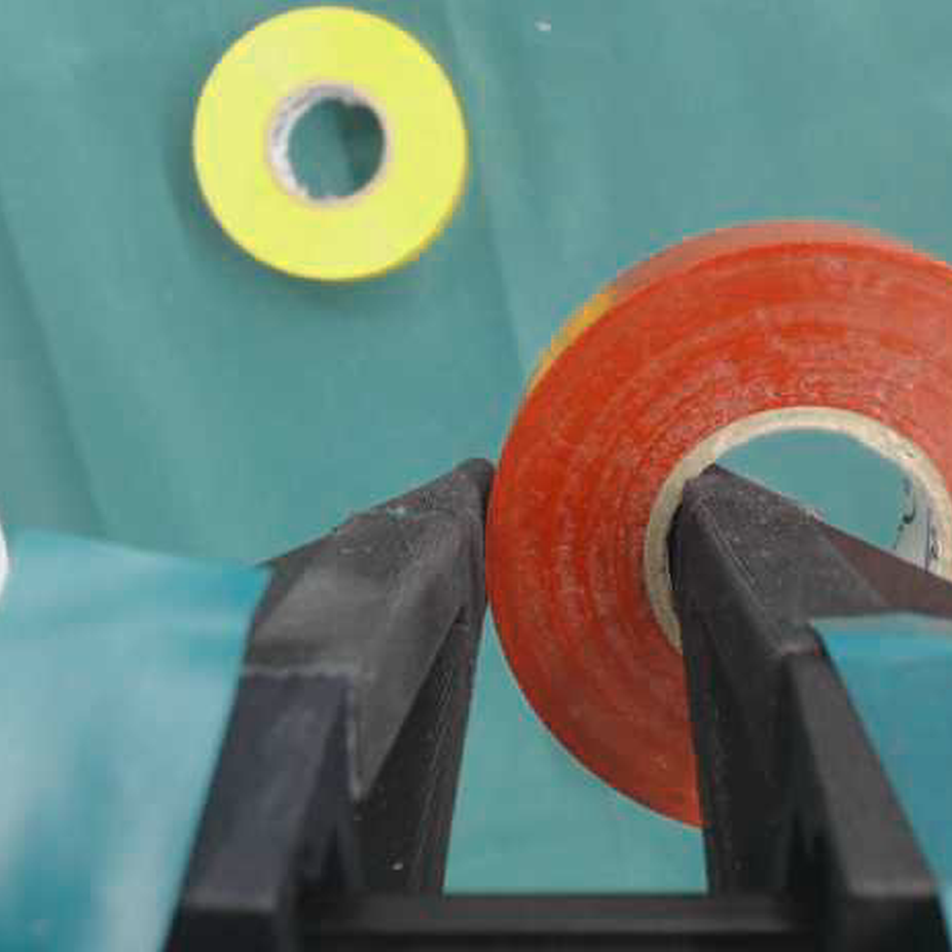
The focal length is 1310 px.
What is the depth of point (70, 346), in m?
0.389
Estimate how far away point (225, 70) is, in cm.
36.7
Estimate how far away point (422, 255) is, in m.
0.388
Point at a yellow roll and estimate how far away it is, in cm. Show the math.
Pixel: (311, 56)
Endpoints: (194, 142), (465, 142)
Apparent span = 465 − 194 = 271 px
Physical span ≈ 7.6 cm
Depth = focal length × physical span ÷ apparent span = 1310 × 7.6 ÷ 271 = 36.7 cm
